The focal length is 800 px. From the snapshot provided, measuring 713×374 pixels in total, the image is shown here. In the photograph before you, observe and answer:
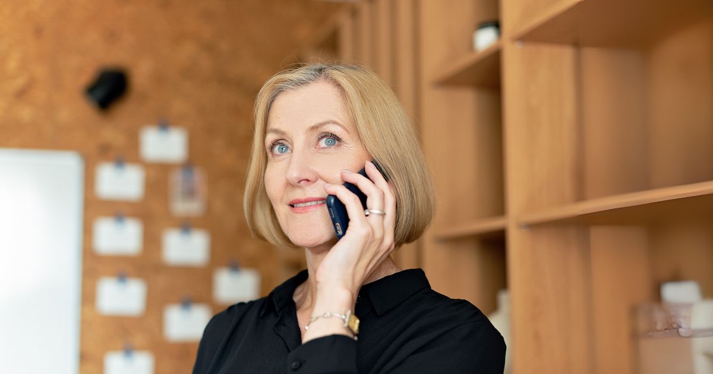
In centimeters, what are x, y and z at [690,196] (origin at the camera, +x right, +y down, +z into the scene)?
(61, 2, 146)

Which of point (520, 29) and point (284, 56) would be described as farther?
point (284, 56)

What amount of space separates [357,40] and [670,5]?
6.10 feet

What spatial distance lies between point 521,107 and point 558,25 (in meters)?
0.25

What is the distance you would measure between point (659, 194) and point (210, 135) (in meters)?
2.81

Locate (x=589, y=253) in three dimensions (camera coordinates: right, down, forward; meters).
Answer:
(0.60, 0.17, 2.04)

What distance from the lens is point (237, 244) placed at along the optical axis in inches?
157

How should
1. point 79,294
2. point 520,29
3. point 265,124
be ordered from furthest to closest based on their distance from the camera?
1. point 79,294
2. point 520,29
3. point 265,124

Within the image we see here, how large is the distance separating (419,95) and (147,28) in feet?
5.82

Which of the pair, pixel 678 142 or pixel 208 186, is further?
pixel 208 186

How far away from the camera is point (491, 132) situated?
8.68 ft

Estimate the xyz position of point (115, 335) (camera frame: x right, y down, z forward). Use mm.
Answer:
(-1134, 698, 3754)

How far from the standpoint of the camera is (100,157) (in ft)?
12.5

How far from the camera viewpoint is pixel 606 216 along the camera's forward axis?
5.94 feet

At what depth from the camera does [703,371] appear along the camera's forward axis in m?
1.70

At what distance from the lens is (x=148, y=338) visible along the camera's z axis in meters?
3.79

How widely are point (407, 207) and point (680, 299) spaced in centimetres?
75

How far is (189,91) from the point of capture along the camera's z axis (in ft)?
13.1

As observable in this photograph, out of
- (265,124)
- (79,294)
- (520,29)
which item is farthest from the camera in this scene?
(79,294)

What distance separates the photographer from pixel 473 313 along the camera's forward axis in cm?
133

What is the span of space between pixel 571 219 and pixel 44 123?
2.77 m

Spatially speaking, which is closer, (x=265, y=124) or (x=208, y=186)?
(x=265, y=124)

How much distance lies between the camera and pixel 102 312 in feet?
12.3
